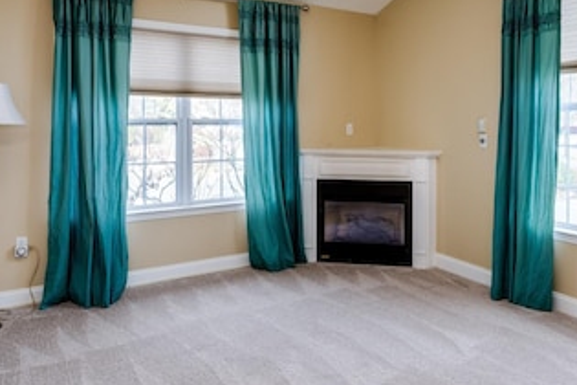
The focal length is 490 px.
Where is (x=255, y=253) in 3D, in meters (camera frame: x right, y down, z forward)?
(-0.25, 0.50, 4.45)

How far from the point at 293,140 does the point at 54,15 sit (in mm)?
2081

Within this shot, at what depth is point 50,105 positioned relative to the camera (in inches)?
148

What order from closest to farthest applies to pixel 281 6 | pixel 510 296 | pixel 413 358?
pixel 413 358, pixel 510 296, pixel 281 6

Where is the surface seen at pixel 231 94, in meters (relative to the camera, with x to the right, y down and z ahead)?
(-0.48, -0.89, 4.38)

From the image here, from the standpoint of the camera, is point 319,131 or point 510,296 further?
point 319,131

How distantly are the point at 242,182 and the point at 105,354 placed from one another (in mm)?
1902

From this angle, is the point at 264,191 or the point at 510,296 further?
the point at 264,191

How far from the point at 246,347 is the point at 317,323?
509 mm

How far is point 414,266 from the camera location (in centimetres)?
436

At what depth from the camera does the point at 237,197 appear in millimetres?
4579

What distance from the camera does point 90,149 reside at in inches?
146

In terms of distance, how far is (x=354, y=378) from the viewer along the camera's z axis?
2.65 m

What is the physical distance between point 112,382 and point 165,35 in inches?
103

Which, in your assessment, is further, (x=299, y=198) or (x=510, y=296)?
(x=299, y=198)

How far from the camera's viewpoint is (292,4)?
4367 mm

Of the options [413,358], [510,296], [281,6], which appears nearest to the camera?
[413,358]

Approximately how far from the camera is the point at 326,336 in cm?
315

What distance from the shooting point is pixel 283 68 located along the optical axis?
4374mm

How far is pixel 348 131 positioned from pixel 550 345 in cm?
273

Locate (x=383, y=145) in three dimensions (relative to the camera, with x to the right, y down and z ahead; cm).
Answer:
(101, -50, 499)

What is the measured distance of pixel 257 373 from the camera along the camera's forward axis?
2.77 meters

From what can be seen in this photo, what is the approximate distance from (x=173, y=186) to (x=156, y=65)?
102 cm
